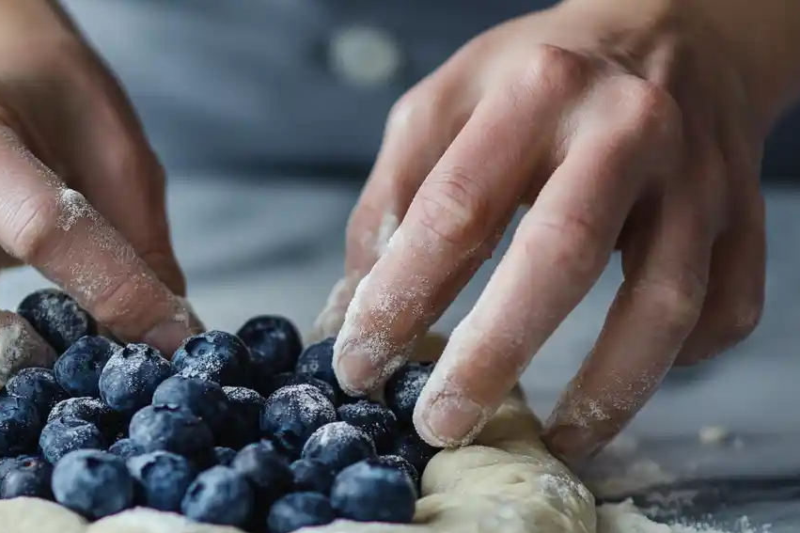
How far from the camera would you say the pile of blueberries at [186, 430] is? Maybe 0.405 m.
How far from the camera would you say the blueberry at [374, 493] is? Maybe 0.397 m.
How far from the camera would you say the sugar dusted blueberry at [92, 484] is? Maybe 0.399 m.
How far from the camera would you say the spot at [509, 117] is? Maybe 0.428 m.
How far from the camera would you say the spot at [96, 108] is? Maybe 0.496 m.
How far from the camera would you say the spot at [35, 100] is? Maybe 0.490 m.
